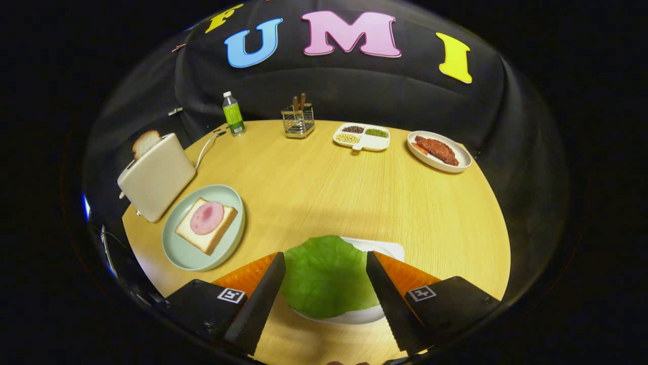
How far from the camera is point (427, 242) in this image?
0.214m

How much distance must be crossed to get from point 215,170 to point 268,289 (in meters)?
0.432

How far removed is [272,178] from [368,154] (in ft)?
0.810

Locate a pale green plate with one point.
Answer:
(178, 250)

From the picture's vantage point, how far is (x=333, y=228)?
0.249 metres

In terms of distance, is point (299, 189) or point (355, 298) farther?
point (299, 189)

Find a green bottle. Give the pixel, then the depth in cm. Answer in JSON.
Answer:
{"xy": [234, 114], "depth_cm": 50.1}

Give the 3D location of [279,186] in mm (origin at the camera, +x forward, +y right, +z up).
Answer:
(327, -99, 6)

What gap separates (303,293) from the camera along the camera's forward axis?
153mm

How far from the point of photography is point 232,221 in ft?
0.835

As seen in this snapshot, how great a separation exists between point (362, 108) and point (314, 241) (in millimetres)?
594

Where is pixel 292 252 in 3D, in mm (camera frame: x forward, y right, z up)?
(201, -48, -96)

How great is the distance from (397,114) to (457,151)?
0.294 m

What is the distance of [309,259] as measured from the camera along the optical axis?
0.192 metres

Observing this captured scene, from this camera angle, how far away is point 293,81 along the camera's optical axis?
0.539 m

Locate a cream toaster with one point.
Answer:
(155, 179)

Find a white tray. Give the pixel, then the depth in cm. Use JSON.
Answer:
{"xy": [390, 248], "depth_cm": 20.7}

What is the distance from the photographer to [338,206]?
0.283m

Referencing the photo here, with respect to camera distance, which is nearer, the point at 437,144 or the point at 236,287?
the point at 236,287

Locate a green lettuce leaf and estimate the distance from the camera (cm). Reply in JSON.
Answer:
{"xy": [327, 277], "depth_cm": 16.9}

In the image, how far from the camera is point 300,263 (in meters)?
0.187

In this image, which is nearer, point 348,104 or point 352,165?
point 352,165
